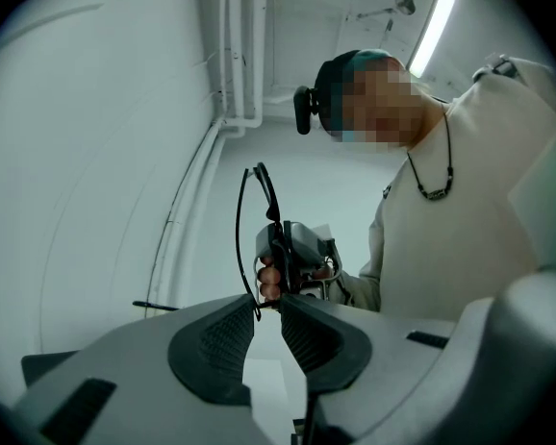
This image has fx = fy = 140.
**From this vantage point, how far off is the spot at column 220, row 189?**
46.4 inches

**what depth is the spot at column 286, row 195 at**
48.8 inches

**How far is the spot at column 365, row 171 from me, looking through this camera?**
57.8 inches

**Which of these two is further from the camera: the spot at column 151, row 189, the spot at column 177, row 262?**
The spot at column 177, row 262

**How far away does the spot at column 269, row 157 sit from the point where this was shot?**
55.6 inches

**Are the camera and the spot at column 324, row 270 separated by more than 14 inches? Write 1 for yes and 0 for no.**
0

